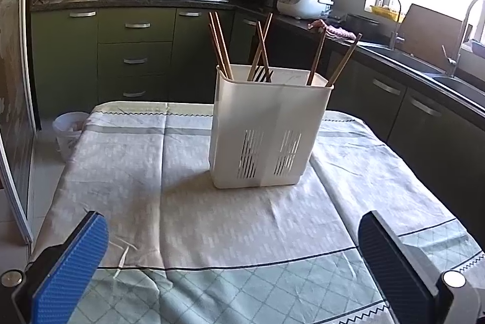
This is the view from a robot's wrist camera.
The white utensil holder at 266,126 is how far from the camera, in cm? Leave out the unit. 37.4
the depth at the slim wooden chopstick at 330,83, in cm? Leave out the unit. 37.1
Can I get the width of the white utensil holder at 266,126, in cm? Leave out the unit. 13.9
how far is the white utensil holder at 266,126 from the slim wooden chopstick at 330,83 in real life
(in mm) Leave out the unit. 98
